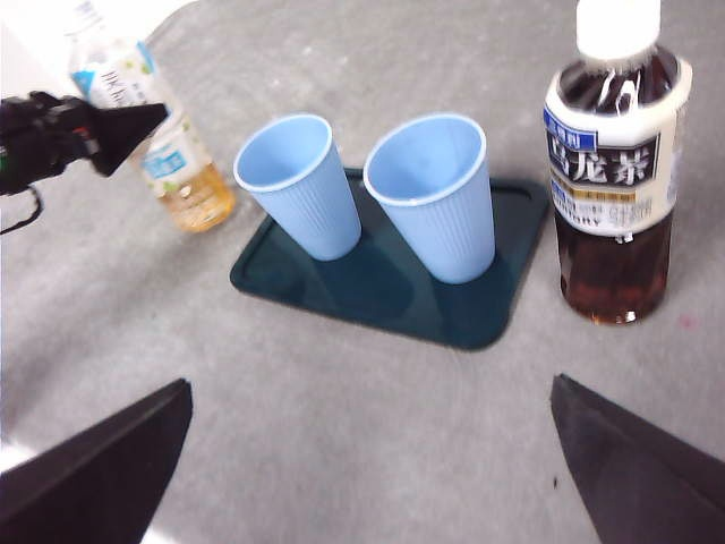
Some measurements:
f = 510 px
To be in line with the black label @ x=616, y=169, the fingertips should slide 109 mm to the right.
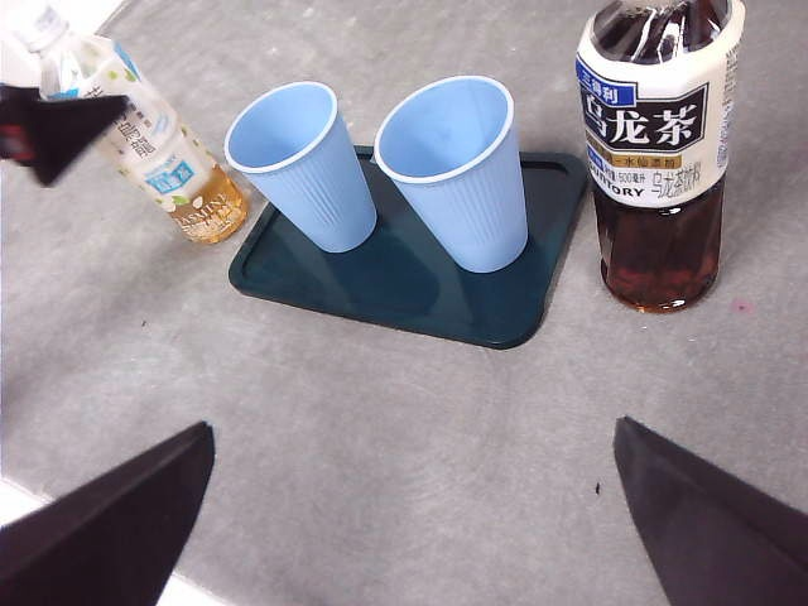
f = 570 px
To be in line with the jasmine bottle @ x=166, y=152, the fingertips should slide 188 mm to the left.
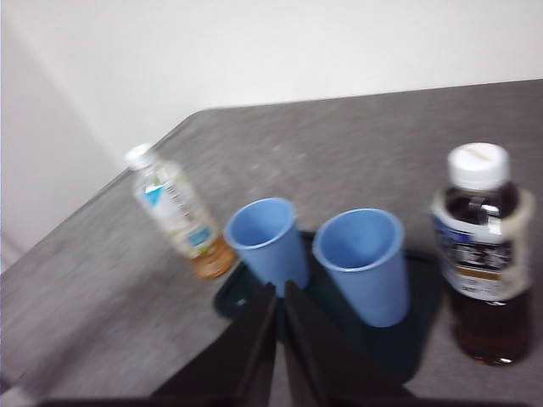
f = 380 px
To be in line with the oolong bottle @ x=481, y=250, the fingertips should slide 129 mm to the right.
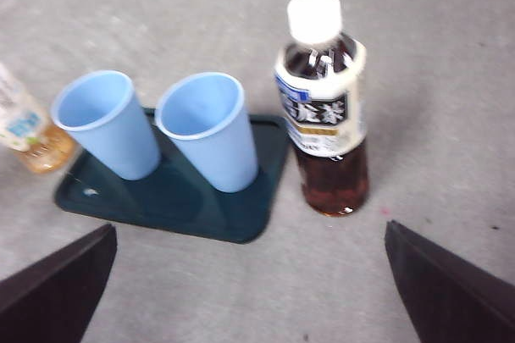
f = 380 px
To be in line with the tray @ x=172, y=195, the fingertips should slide 87 mm to the left.
